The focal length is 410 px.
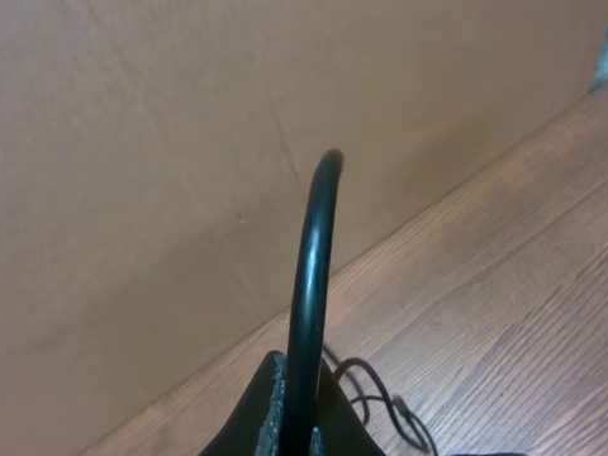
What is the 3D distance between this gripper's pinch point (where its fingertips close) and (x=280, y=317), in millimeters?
635

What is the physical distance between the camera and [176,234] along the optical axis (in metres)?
0.532

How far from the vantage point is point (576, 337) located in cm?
56.8

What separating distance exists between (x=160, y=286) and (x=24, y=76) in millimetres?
298

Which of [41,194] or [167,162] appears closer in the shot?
[41,194]

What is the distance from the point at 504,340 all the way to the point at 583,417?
12.6 centimetres

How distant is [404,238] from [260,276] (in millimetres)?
280

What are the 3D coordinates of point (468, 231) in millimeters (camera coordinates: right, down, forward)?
(290, 6, 730)

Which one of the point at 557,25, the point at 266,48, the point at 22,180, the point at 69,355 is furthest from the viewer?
the point at 557,25

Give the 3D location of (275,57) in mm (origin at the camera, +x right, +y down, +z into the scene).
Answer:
(-33, -196, 472)

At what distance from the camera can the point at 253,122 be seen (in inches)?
19.77

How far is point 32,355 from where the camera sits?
51.5cm

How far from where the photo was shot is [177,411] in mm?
654

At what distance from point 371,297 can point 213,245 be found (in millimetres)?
285

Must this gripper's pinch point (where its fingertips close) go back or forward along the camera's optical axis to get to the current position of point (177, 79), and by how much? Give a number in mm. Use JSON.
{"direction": "forward", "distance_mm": 335}

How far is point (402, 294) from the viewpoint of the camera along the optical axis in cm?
68.3

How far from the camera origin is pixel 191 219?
531 mm

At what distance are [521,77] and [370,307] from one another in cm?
48.2

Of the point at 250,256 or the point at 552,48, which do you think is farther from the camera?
the point at 552,48

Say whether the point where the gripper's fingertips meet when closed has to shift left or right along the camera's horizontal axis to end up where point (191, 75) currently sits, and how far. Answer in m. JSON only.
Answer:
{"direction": "left", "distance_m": 0.118}

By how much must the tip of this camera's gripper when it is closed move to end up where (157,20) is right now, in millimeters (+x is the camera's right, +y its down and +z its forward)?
(-139, -233, 297)

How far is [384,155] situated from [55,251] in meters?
0.471

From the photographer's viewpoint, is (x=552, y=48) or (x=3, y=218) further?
(x=552, y=48)

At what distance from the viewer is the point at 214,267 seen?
59.2 centimetres

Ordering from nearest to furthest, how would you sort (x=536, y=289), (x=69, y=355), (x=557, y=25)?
(x=69, y=355), (x=536, y=289), (x=557, y=25)

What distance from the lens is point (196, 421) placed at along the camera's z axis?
2.083 ft

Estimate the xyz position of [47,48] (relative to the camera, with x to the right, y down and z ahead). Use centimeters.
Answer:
(-22.7, -15.9, 36.0)
